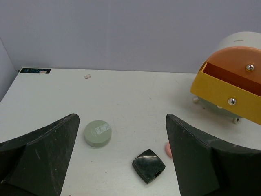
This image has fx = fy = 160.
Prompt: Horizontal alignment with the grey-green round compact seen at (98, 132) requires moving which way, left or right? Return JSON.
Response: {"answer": "left"}

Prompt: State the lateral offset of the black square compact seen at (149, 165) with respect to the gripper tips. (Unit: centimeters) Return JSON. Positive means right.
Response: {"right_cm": 6.0}

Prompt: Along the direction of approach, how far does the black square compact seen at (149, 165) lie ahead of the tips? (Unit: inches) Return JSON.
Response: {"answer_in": 1.8}

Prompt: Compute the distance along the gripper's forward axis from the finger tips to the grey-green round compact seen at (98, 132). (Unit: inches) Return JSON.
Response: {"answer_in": 5.0}

